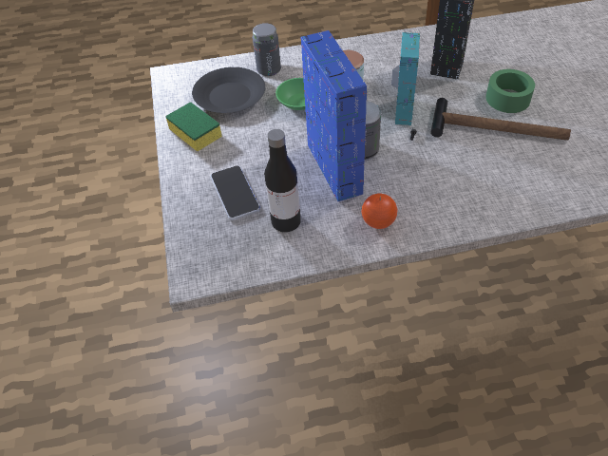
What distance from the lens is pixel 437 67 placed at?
1489mm

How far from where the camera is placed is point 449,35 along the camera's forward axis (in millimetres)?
1411

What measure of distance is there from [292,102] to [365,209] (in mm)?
420

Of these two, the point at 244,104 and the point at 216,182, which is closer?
the point at 216,182

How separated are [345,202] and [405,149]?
20.8 centimetres

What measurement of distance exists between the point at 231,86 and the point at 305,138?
26.4cm

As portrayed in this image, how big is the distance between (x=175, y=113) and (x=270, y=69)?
27.4cm

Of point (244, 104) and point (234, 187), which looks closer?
point (234, 187)

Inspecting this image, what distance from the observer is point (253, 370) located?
202.4 cm

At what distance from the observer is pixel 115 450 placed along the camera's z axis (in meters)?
1.881

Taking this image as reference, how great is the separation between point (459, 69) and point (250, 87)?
0.516 meters

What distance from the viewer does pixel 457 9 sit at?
1355mm

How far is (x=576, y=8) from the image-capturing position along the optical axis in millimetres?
1674

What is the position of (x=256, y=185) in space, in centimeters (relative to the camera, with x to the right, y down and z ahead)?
(-10.2, -9.0, 129.7)

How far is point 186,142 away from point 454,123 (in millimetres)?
612

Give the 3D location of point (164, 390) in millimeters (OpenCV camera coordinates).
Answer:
(-451, 529, 1996)

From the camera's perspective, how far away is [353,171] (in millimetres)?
1202

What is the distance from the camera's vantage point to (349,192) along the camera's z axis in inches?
48.98

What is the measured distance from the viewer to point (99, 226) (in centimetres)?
246.1

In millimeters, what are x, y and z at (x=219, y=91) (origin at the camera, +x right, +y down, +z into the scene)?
(-206, -334, 1500)
